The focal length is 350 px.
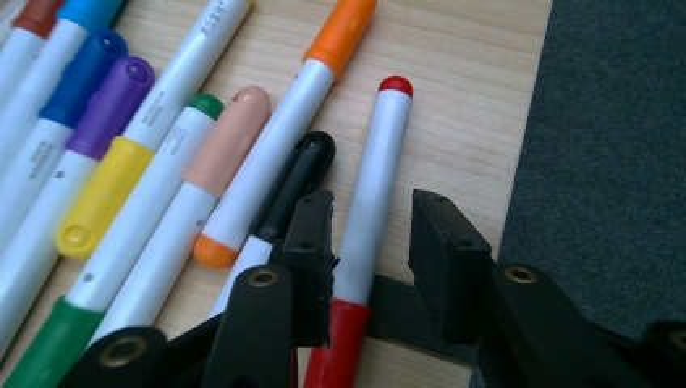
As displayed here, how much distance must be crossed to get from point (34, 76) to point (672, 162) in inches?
44.01

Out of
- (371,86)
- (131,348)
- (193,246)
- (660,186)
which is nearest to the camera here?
(131,348)

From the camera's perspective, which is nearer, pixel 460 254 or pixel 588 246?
pixel 460 254

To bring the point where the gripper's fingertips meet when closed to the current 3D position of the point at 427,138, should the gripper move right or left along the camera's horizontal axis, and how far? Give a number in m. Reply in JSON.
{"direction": "right", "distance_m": 0.027}

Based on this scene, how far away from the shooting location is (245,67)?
6.25 inches

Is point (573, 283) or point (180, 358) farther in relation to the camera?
point (573, 283)

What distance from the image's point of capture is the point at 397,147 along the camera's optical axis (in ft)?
0.44

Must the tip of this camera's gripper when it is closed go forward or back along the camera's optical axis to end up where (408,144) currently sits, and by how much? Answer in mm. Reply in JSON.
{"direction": "forward", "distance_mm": 34}

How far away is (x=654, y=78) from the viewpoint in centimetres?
87.7

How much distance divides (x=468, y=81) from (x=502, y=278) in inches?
4.41

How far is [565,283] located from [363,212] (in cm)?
80.2

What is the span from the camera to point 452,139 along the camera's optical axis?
147 mm

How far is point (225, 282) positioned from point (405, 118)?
0.308ft

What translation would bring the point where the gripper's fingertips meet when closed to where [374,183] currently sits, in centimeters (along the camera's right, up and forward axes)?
(0.3, 1.0, 1.9)

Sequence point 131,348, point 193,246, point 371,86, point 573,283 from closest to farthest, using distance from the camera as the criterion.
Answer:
point 131,348, point 193,246, point 371,86, point 573,283

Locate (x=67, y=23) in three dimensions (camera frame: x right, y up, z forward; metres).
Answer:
(-0.117, 0.073, 0.149)

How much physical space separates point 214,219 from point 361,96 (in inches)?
3.14

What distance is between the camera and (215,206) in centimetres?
13.2

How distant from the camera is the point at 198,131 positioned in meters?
0.14

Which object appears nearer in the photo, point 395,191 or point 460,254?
point 460,254

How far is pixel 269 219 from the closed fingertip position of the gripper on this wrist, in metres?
0.04

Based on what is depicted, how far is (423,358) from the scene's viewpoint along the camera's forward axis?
12.5 cm

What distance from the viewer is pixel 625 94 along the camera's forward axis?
2.847ft

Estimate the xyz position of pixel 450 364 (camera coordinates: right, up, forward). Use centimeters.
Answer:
(3.8, -6.1, 12.4)

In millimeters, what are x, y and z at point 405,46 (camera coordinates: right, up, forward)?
(29, 67, 160)

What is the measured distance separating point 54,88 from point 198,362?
0.472ft

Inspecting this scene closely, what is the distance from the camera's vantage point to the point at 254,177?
131mm
